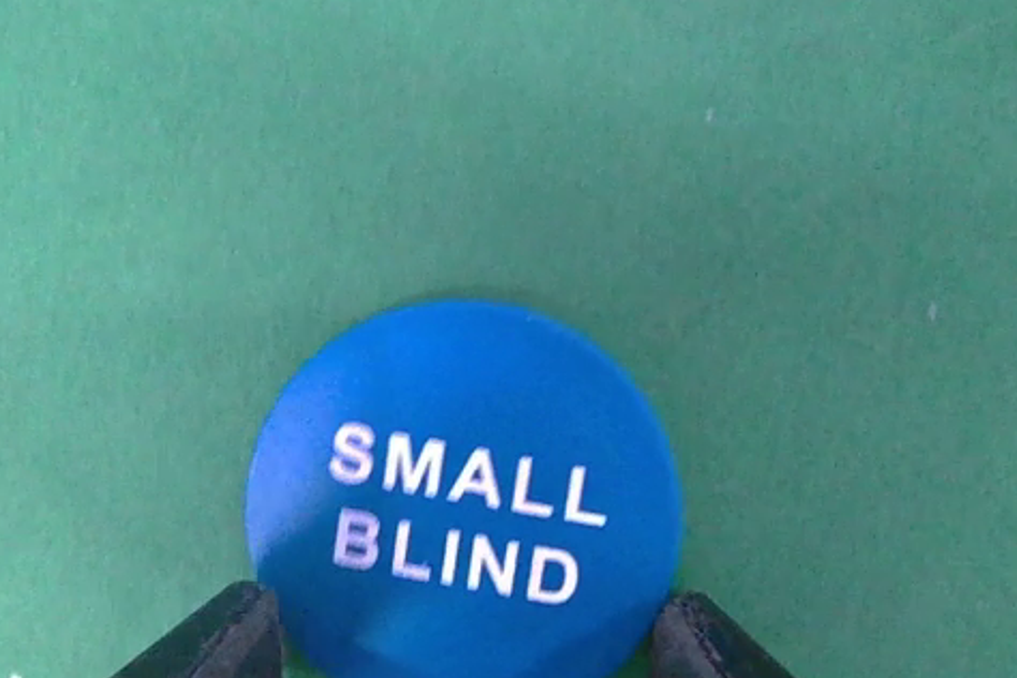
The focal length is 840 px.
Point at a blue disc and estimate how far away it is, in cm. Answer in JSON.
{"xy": [466, 507], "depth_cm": 9.0}
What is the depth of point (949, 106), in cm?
8.8
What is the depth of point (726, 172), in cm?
9.1
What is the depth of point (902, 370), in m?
0.090
